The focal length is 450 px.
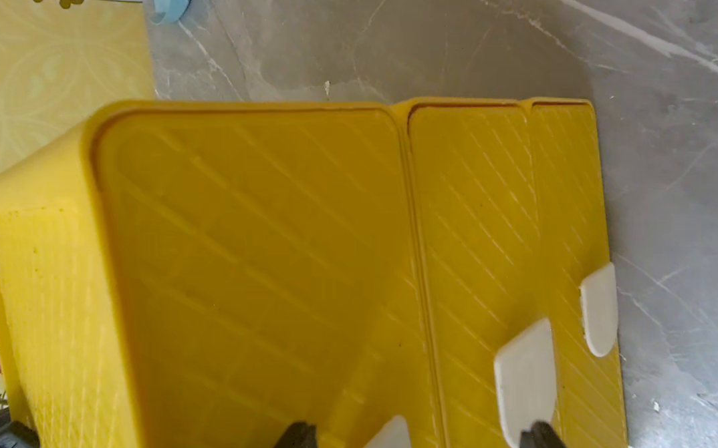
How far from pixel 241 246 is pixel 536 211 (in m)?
0.12

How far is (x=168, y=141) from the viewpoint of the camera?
0.269ft

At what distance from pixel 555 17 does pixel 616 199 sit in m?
0.10

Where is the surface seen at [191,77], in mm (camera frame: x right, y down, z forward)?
(-196, -166, 553)

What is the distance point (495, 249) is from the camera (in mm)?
147

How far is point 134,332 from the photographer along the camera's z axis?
79 mm

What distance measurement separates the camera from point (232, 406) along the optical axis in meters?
0.09

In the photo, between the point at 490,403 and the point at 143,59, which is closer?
the point at 490,403

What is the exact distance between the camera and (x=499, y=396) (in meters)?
0.14

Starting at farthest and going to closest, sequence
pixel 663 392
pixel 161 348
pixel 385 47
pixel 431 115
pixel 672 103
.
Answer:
pixel 385 47 → pixel 663 392 → pixel 672 103 → pixel 431 115 → pixel 161 348

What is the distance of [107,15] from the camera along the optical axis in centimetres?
65.5

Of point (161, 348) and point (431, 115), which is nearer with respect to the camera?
point (161, 348)

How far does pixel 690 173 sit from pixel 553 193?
0.08 m

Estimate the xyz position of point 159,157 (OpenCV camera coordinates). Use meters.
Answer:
(-0.034, -0.011, 0.081)

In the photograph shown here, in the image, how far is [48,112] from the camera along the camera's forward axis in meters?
0.62

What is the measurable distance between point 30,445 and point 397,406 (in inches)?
7.45

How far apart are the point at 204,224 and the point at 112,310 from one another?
0.02 meters

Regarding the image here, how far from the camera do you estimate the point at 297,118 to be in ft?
0.32

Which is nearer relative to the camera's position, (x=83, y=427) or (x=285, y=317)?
(x=285, y=317)

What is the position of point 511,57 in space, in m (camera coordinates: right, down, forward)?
(0.091, -0.092, 0.252)

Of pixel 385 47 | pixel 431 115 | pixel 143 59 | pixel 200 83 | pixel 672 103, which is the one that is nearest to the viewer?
pixel 431 115

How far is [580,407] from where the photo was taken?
7.60 inches

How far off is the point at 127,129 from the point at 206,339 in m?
0.04
